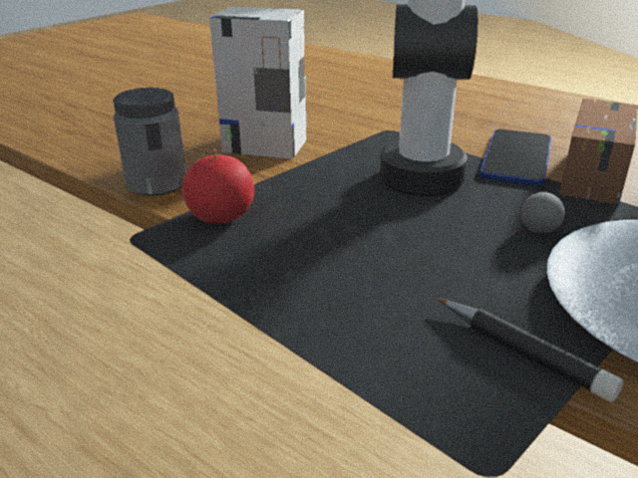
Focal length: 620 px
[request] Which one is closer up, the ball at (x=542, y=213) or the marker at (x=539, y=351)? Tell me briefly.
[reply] The marker sits closer.
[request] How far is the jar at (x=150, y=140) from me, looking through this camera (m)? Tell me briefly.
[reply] Looks like 0.66 m.
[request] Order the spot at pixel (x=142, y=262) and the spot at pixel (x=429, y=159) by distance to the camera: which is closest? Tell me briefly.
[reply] That's the spot at pixel (x=429, y=159).
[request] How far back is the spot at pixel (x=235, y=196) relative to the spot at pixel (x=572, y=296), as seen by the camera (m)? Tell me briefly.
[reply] Looks like 0.10 m.
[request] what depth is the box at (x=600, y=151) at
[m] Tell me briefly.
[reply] 0.66 m or so.
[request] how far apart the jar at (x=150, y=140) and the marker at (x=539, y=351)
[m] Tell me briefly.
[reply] Best guess: 0.44 m.
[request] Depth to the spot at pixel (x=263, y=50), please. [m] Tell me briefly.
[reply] 0.73 m, roughly.
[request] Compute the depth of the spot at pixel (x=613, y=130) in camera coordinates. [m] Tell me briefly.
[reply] About 0.67 m.
